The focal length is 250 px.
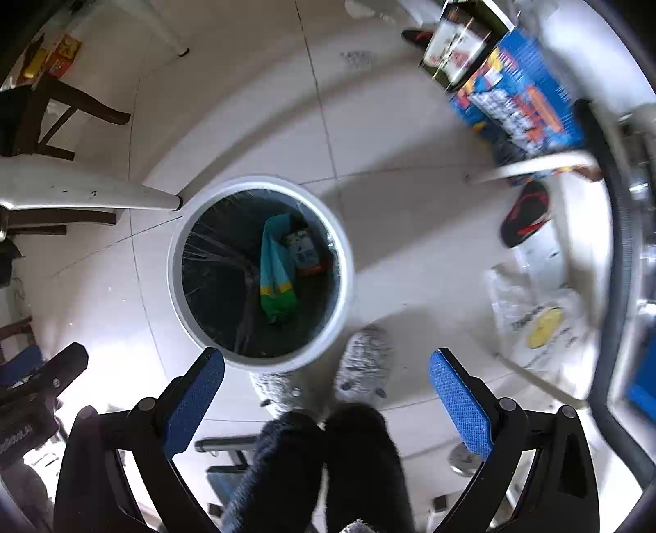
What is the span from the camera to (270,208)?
36.3 centimetres

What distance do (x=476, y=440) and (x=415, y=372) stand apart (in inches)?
22.89

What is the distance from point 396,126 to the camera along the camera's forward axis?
50.3cm

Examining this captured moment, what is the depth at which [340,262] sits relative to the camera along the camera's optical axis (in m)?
0.290

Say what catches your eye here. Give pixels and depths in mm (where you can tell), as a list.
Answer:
- blue box (520, 94)
- blue-green-yellow wrapper (276, 273): 396 mm
- plastic bag (537, 319): 447 mm
- white table leg (123, 194): 339 mm
- black-red shoe (527, 215): 496 mm
- small printed carton (303, 248): 465 mm

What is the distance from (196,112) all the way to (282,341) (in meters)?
0.643

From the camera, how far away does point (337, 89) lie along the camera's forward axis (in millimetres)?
494

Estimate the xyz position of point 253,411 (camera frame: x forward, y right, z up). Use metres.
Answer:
(0.621, -0.209, -0.376)

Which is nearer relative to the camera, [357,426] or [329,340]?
[329,340]

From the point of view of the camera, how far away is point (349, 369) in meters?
0.511

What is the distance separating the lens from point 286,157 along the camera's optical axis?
52.6 cm

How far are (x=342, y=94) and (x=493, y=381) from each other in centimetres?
88.5

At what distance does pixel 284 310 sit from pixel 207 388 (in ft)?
1.042

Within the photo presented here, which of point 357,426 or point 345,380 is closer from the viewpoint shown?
point 357,426

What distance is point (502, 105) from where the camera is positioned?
334 mm

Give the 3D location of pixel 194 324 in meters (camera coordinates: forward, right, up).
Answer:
(0.316, -0.187, -0.064)

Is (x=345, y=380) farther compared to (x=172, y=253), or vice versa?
(x=345, y=380)

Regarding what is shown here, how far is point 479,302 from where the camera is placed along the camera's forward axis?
55.5 cm
